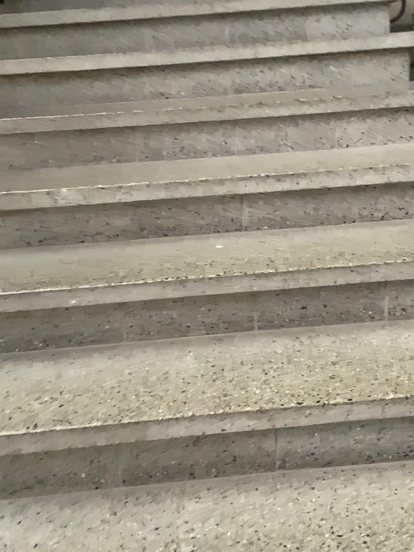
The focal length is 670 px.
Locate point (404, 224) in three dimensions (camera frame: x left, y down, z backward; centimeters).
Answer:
(-52, -13, -173)

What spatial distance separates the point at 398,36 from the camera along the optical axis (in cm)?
222

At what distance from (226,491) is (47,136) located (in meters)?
1.28

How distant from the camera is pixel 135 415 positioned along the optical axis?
1269 mm

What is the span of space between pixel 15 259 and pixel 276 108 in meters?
0.90

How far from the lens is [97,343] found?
155 cm

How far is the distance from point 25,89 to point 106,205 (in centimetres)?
78

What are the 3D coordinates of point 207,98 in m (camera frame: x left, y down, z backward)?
(0.00, -0.55, -2.05)

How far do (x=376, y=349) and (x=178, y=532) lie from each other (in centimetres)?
56

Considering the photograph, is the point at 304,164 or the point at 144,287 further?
the point at 304,164

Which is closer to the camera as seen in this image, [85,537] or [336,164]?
[85,537]

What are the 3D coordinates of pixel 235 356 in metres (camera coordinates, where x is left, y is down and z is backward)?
(-0.06, 0.17, -1.46)

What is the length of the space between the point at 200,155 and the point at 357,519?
1.10 meters

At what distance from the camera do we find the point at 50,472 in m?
1.30

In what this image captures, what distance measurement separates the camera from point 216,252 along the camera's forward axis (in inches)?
63.8

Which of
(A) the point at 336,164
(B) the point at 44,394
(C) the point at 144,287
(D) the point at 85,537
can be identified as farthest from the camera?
(A) the point at 336,164

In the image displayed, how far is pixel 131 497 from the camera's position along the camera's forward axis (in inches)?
50.8

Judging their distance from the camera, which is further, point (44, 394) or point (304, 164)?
point (304, 164)

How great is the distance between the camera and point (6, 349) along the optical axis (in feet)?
5.05

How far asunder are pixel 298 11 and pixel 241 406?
1726mm

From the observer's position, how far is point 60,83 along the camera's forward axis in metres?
2.26

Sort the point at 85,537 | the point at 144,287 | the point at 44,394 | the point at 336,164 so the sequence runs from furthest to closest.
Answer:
1. the point at 336,164
2. the point at 144,287
3. the point at 44,394
4. the point at 85,537

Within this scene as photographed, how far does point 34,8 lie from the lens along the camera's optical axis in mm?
2618
